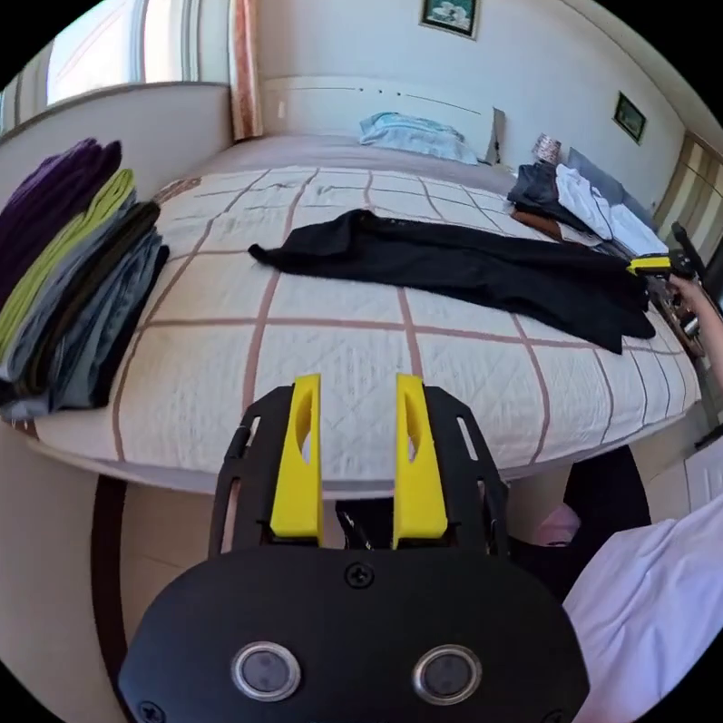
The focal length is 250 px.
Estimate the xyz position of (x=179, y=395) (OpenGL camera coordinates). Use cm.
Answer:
(-20.2, -3.4, -23.7)

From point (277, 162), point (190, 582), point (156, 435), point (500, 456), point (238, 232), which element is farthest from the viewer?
point (277, 162)

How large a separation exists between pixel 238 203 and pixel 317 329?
20.20 inches

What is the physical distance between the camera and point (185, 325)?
283 mm

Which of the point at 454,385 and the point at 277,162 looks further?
the point at 277,162

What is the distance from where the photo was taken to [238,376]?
0.26m

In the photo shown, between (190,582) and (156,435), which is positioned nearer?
(190,582)

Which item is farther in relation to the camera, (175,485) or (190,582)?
(175,485)

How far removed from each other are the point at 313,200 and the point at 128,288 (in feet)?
1.51

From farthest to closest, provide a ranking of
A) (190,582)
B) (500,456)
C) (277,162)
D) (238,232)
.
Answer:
(277,162), (238,232), (500,456), (190,582)

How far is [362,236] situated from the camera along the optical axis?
1.391 feet

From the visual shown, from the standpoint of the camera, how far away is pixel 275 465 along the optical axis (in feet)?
0.24

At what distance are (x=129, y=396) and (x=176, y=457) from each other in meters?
0.10

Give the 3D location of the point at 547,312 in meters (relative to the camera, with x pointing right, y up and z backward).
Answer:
(0.315, 0.087, -0.364)

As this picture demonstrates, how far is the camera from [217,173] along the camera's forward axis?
75.0 centimetres

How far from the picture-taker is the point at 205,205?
1.758 ft

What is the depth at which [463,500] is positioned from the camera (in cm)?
6.6

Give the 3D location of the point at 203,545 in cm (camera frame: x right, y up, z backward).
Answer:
(-47.8, -55.4, -55.2)

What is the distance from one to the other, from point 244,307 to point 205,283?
0.339ft

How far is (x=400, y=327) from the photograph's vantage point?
31.3cm

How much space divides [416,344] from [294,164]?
95.9cm

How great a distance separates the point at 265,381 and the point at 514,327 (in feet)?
1.15

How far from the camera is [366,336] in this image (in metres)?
0.30
